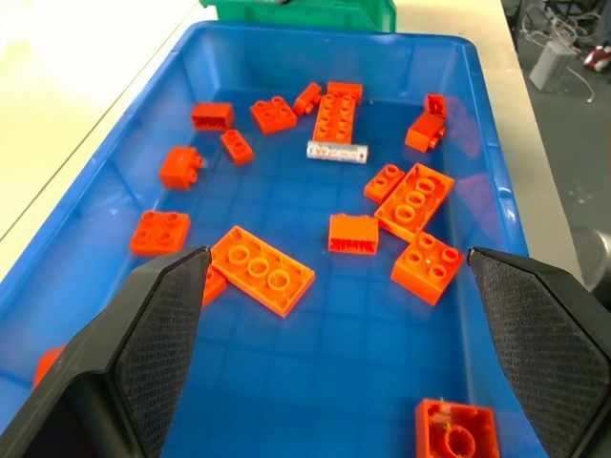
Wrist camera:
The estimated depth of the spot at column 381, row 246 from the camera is 23.0cm.
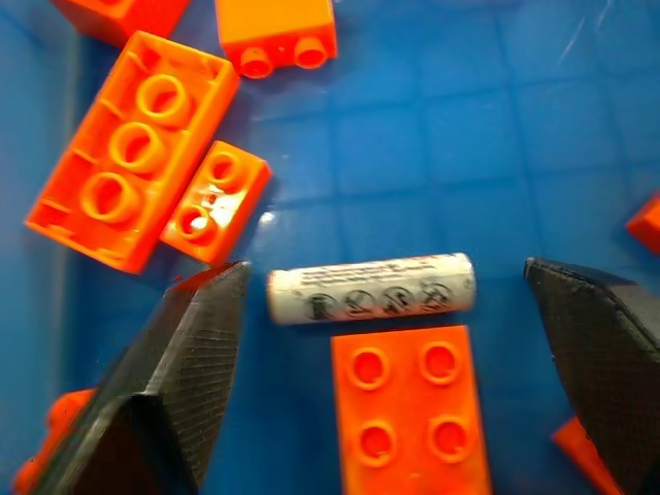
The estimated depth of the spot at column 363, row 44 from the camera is 12.2cm.
